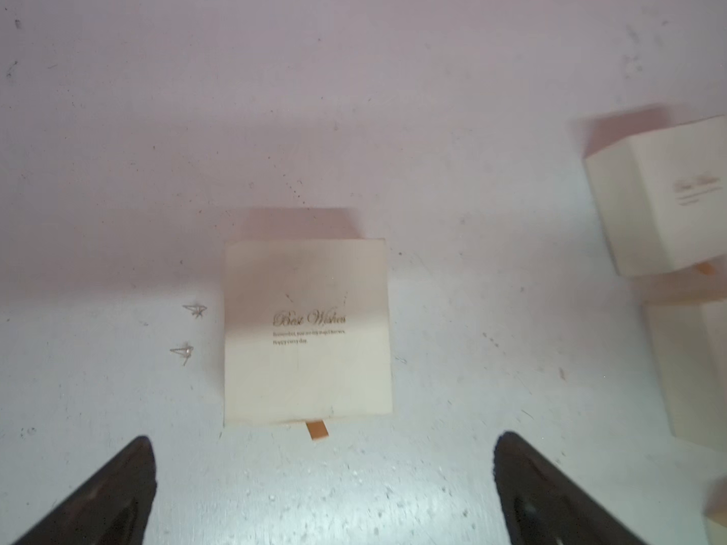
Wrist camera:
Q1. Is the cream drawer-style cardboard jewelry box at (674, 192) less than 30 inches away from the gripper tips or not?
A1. yes

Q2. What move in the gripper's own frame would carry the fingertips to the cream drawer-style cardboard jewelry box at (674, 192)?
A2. 9.5 inches right, 1.0 inches up and 6.5 inches forward

